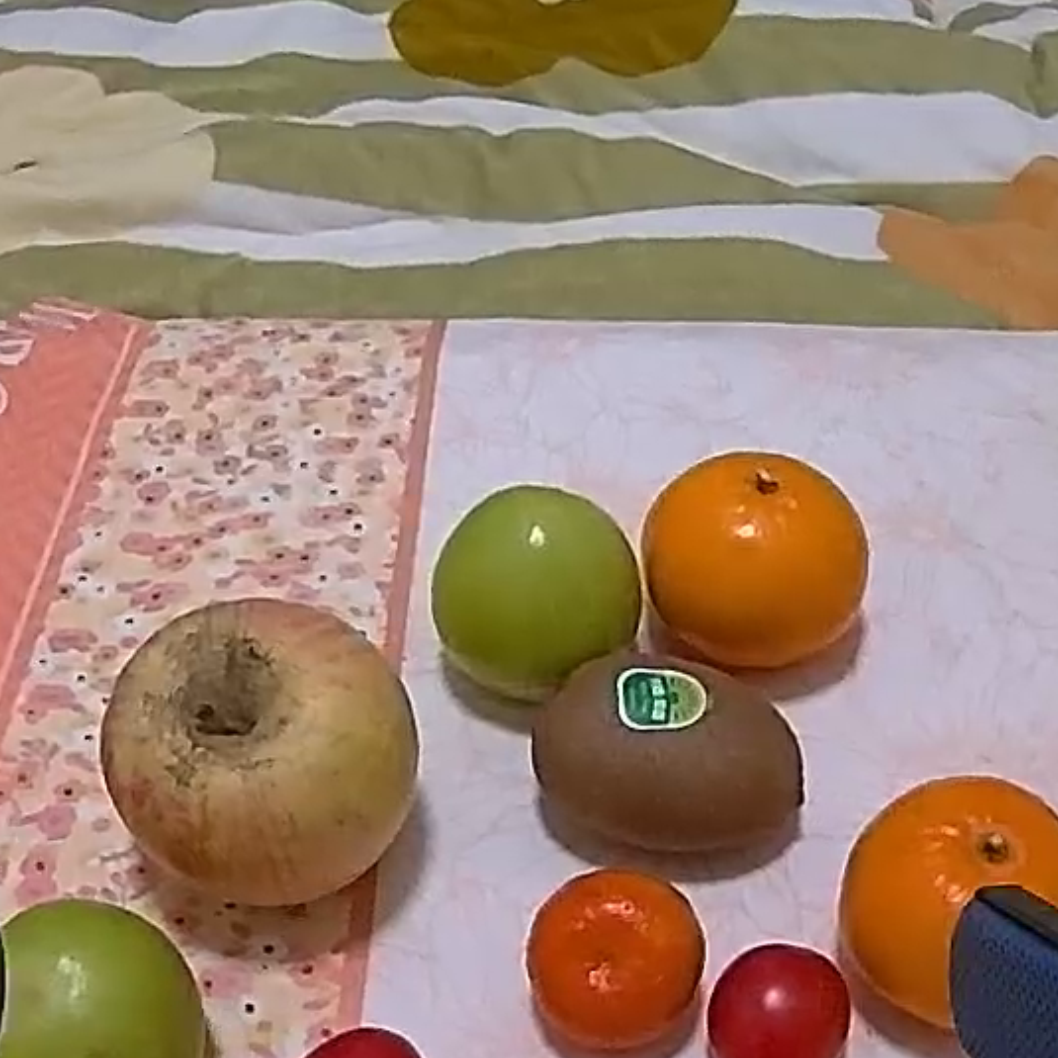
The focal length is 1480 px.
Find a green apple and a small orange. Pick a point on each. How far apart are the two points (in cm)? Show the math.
Green apple: pixel (538, 584), depth ~ 36.9 cm
Small orange: pixel (616, 950), depth ~ 30.6 cm
Offset across the image ~ 7.8 cm
Depth offset = 36.9 - 30.6 = 6.3 cm
Distance = sqrt(offset across the image**2 + depth offset**2) = sqrt(7.8**2 + 6.3**2) = 10.0 cm
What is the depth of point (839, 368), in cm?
49.2
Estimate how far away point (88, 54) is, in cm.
105.0
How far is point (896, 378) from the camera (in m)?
0.485
